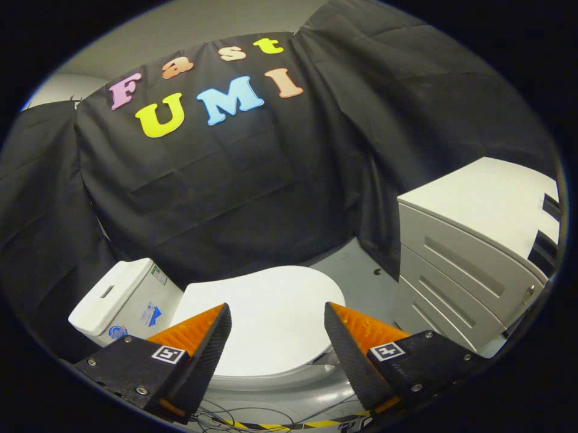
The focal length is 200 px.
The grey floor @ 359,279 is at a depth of 37 in.
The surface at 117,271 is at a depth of 17 in.
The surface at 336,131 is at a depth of 43 in.
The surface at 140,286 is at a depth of 15 in.
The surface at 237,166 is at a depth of 42 in.
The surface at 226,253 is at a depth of 46 in.
